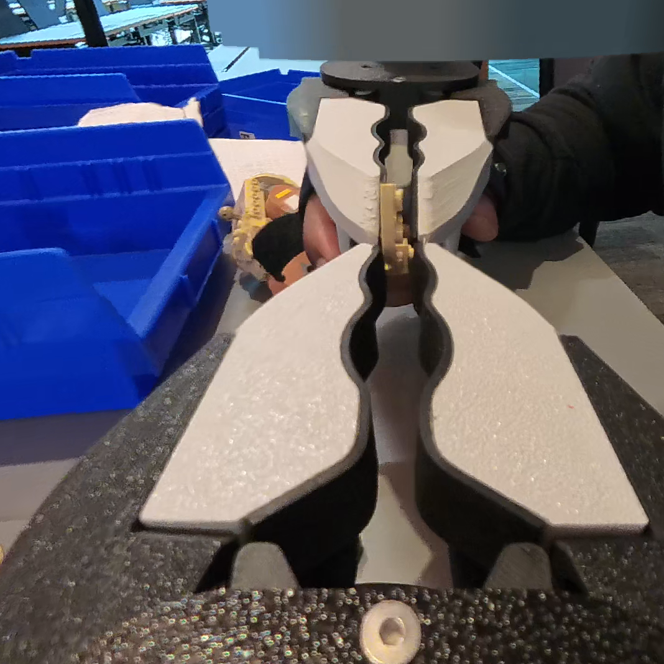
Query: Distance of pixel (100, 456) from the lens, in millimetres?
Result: Approx. 78 millimetres
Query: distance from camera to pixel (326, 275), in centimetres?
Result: Approx. 11.2 centimetres
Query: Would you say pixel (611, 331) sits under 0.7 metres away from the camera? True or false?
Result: True
